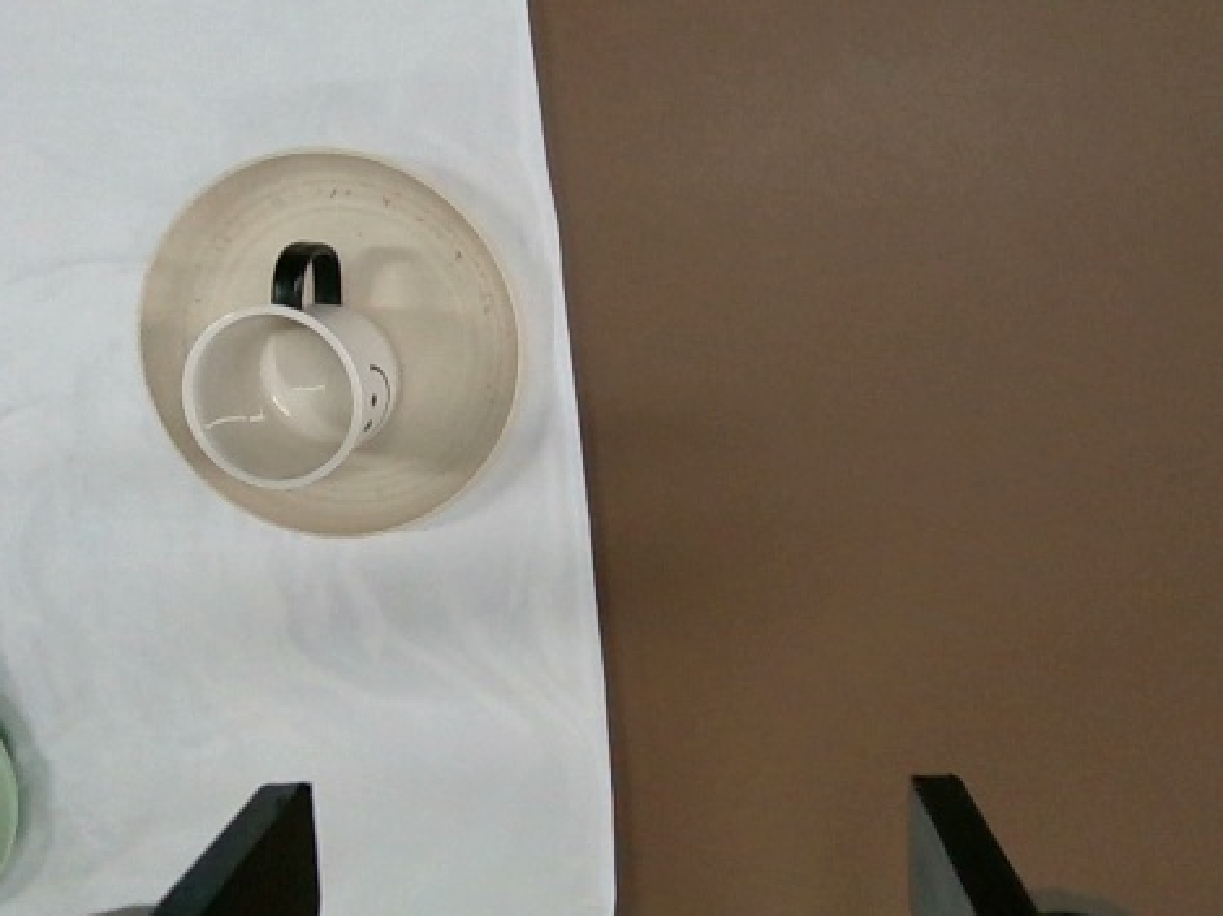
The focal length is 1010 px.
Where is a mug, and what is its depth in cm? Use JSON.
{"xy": [290, 381], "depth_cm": 60.6}
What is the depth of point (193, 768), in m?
0.655
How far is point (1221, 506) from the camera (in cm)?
60.5
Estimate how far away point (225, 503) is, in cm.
62.4
